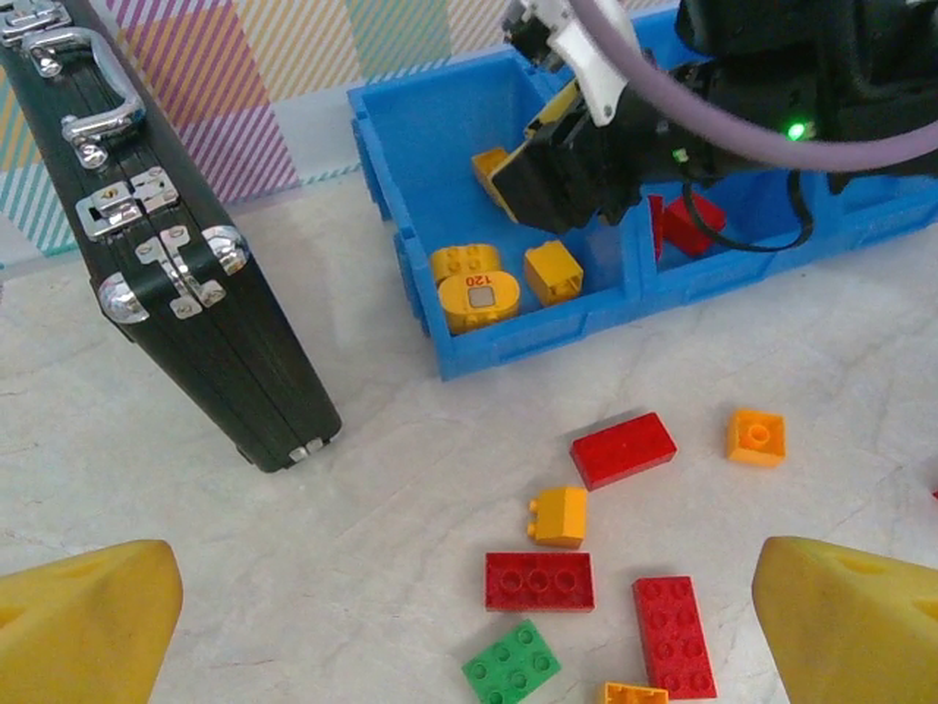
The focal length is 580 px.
To bring the long red plastic building brick seen at (666, 602) within the gripper's grasp, should the gripper travel toward the camera image's left side?
Answer:
No
If the long red plastic building brick seen at (666, 602) got shoved away from the green brick seen at (516, 663), would it move to the right from the camera's view?
Answer:
Yes
If this photo were mirrored left to right, would the black case seen at (178, 279) end up on the right half?
Answer:
Yes
